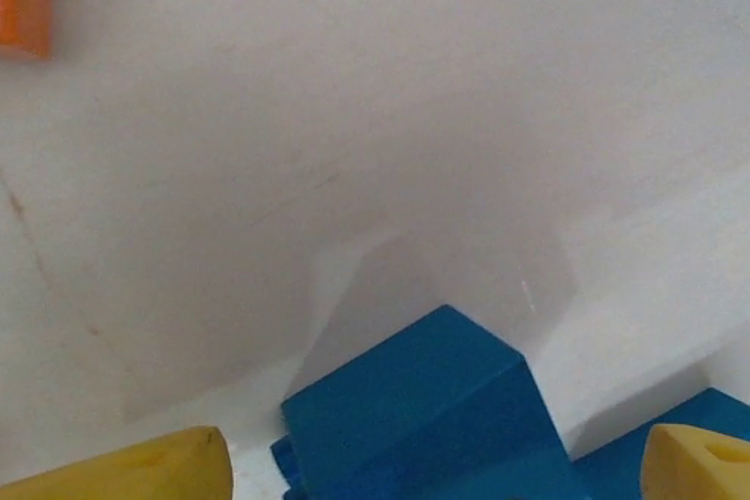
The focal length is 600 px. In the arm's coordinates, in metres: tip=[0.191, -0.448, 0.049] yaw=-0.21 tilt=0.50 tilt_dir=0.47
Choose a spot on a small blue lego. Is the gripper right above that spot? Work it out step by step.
Small blue lego: at (425, 456)
Where the gripper would land: (435, 457)
Error right in the picture ≈ -0.002 m
Error up in the picture ≈ 0.002 m
Picture right, in the arm's axes = (cos(yaw), sin(yaw)) = (cos(-0.21), sin(-0.21)) = (0.978, -0.208)
Picture up, in the arm's axes = (-sin(yaw), cos(yaw)) = (0.208, 0.978)
Move = error right · picture right + error up · picture up = -0.002 · (0.978, -0.208) + 0.002 · (0.208, 0.978) = (-0.002, 0.002) m
New position = tip + move = (0.191, -0.448) + (-0.002, 0.002) = (0.189, -0.446) m
Length of the move = √((-0.002)² + 0.002²) = 0.003 m
Lined up (within 0.02 m)? 0.003 < 0.02, so yes
